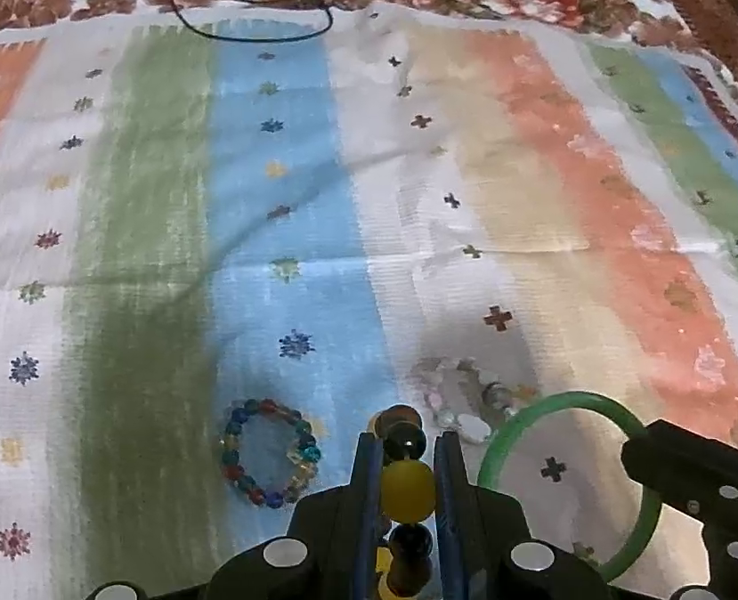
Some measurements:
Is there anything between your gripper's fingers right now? Yes, a string of round yellow, black and brown beads is between my fingers.
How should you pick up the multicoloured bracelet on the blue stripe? Gently, pinching a few beads without pulling.
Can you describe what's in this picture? My gripper is over a colourful striped cloth with small printed motifs, on which lie a multicoloured beaded bracelet, a pale beaded bracelet and a green ring, with a dark cord or loop at the far edge.
For my depth test, please say which of the striped cloth at (x=131, y=266) and pixel (x=690, y=217) is the farther object. Pixel (x=690, y=217).
